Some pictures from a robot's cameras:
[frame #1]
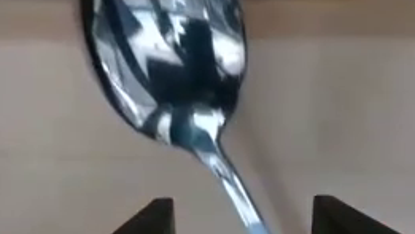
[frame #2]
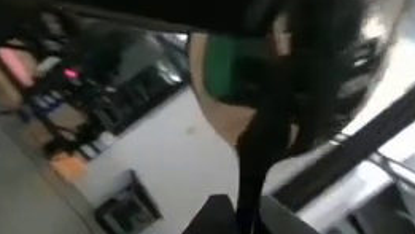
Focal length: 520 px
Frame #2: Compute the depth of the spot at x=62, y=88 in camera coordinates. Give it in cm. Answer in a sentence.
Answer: The camera is 285.8 cm from the spot at x=62, y=88.
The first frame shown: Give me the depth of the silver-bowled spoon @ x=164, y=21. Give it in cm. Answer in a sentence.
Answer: The depth is 10.8 cm.
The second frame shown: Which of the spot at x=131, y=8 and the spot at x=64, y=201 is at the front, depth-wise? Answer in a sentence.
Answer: The spot at x=131, y=8 is in front.
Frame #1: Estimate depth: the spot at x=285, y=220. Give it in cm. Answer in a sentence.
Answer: The spot at x=285, y=220 sits about 12.6 cm away.
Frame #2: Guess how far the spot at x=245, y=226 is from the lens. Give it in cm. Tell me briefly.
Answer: Estimated at 9.3 cm.
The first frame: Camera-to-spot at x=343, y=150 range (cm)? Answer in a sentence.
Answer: The depth is 11.6 cm.
